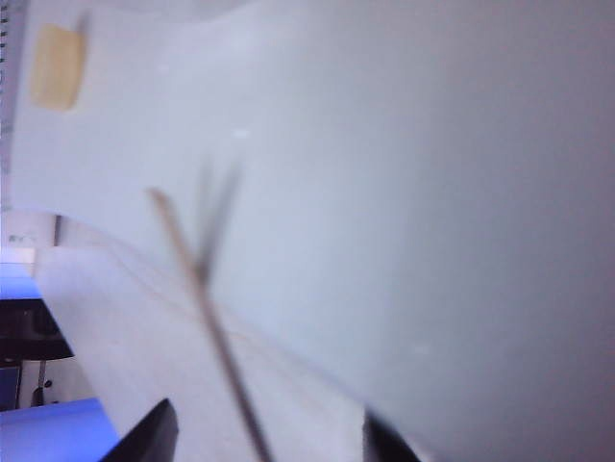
depth to the point at (180,346) (m)	0.23
depth to the point at (17,329) (m)	1.35
depth to the point at (53,308) (m)	0.47
depth to the point at (126,423) (m)	0.28
depth to the point at (312,415) (m)	0.14
